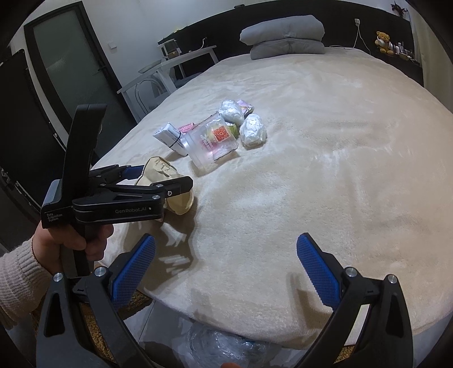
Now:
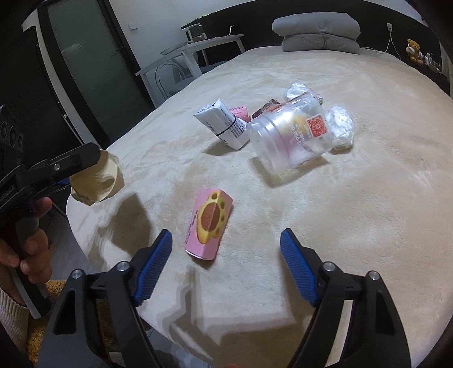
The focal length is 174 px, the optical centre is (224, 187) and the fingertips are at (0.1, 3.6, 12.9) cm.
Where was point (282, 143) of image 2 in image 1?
[197, 148]
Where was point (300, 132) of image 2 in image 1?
[208, 139]
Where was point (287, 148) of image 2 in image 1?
[201, 151]
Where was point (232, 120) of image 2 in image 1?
[177, 136]
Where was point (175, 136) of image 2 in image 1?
[146, 150]
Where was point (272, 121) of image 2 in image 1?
[191, 135]
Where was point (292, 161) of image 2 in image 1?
[206, 158]
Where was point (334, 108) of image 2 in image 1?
[248, 116]
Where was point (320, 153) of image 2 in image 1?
[231, 151]
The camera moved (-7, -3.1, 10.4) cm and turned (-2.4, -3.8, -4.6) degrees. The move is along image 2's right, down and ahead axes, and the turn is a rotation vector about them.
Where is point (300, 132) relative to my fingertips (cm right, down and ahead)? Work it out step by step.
Match in image 1: (208, 139)
Lens distortion: too large to triangulate
Estimated depth: about 14.0 cm
Right of the camera: about 6.9 cm
Down from the camera: about -5.0 cm
From the fingertips = (right, down, depth) - fingertips = (6.9, -5.0, 14.0) - (0.1, 3.6, 12.9) = (6.8, -8.6, 1.1) cm
If I closed now, would that point be between the fingertips? no
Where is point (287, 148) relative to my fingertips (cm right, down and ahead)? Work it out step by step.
Match in image 1: (201, 151)
Lens distortion: too large to triangulate
Estimated depth: about 14.5 cm
Right of the camera: about 5.6 cm
Down from the camera: about -3.5 cm
From the fingertips = (right, down, depth) - fingertips = (5.6, -3.5, 14.5) - (0.1, 3.6, 12.9) = (5.5, -7.1, 1.6) cm
If I closed now, would that point be between the fingertips? no
